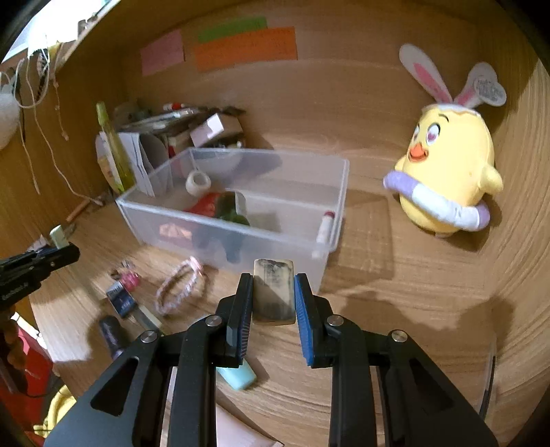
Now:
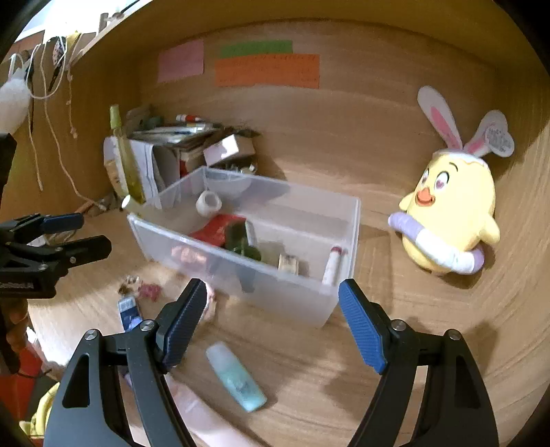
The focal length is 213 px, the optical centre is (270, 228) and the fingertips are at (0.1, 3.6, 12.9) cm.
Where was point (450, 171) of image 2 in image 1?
[440, 123]
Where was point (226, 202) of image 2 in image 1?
[216, 181]
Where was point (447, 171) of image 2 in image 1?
[437, 123]
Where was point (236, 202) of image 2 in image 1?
[227, 180]
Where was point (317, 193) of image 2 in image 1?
[304, 158]
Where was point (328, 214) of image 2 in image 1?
[319, 182]
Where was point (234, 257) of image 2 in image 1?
[222, 224]
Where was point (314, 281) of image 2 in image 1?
[306, 240]
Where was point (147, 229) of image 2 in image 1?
[135, 209]
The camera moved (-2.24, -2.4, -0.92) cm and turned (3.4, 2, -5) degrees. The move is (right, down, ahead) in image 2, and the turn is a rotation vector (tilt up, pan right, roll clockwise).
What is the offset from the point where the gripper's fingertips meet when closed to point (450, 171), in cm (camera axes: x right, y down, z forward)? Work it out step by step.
In image 1: (440, 123)
Lens distortion: noticeable, but triangulation still works here
Corrected for the turn = (440, 123) rotated by (-3.4, -2, 5) degrees = (432, 155)
Shift in x = 432 − 450 = -18 px
Pixels from centre = 432 − 270 = 162 px
Depth = (focal length × move right − pixels from centre × move ahead) ÷ shift = (213 × (-2.24) − 162 × (-0.92)) ÷ (-18) = (-477.12 − (-149.04)) ÷ (-18) = -328.08 ÷ (-18) = 18.2 cm
Right of the camera ≈ 21.7 cm
Down from the camera ≈ -6.9 cm
From the fingertips = (right, down, depth) − fingertips = (21.7, -6.9, 18.2) − (0.1, 3.6, 12.9) = (21.6, -10.5, 5.3) cm
Would closing now pinch that exact spot? no
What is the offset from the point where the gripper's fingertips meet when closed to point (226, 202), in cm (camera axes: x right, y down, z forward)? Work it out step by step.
In image 1: (216, 181)
Lens distortion: too large to triangulate
Estimated depth ≈ 35.6 cm
Right of the camera ≈ -7.5 cm
Down from the camera ≈ -4.6 cm
From the fingertips = (right, down, depth) − fingertips = (-7.5, -4.6, 35.6) − (0.1, 3.6, 12.9) = (-7.6, -8.2, 22.7) cm
Would closing now pinch that exact spot? no
